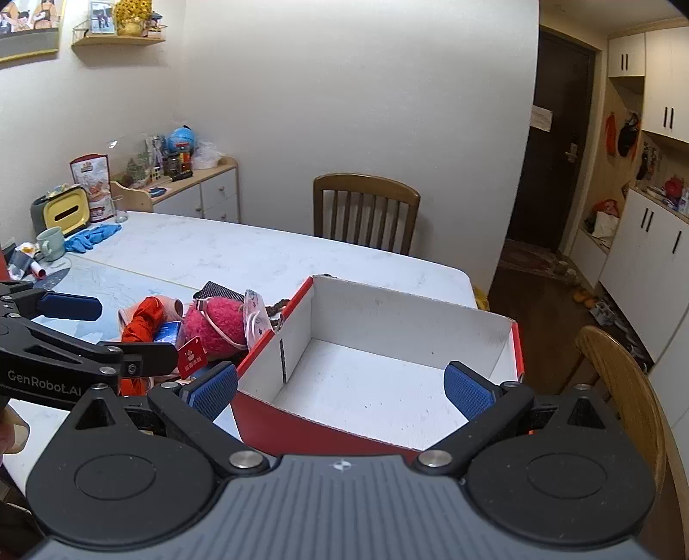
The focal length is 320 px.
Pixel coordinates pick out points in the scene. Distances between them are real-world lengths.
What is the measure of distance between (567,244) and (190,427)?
335.7cm

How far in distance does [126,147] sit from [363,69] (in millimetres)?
1116

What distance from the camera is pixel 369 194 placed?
1356mm

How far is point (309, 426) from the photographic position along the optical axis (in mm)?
250

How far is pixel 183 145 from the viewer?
1.31m

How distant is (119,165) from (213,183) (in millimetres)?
467

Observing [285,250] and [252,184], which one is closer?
[285,250]

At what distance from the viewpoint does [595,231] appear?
7.159ft

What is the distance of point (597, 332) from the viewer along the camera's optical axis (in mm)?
503

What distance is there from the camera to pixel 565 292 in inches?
85.17

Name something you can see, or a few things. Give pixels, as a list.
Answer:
- mug (51, 243)

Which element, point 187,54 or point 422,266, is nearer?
point 422,266

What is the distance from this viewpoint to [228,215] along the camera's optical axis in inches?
58.99

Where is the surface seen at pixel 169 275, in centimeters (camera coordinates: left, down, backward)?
(37.2, -2.5, -61.8)

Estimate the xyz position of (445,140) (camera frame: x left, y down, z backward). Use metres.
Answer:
(-0.426, -0.613, -1.202)

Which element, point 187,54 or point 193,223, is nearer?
point 193,223

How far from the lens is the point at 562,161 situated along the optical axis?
2.35 metres

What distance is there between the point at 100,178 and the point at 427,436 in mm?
1196
